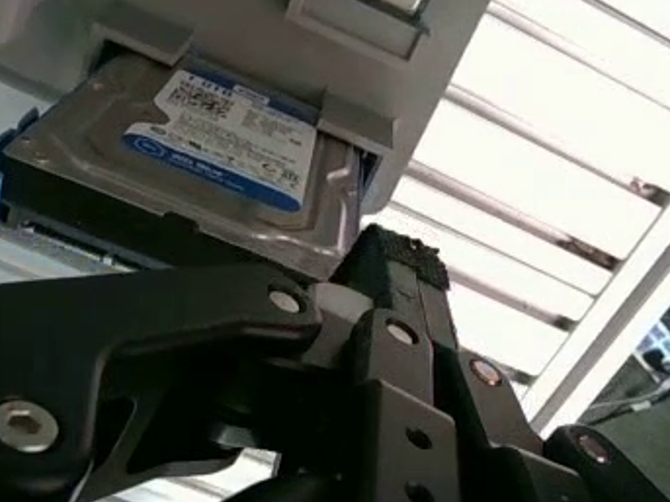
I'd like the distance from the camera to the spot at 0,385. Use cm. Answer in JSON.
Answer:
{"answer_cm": 7}
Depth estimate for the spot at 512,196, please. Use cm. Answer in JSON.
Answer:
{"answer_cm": 37}
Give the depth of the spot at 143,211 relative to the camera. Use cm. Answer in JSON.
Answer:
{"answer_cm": 21}
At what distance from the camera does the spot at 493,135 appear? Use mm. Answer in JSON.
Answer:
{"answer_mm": 361}
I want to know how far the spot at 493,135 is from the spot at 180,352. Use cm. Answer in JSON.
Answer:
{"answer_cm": 29}
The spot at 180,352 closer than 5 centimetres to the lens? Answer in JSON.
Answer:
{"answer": false}
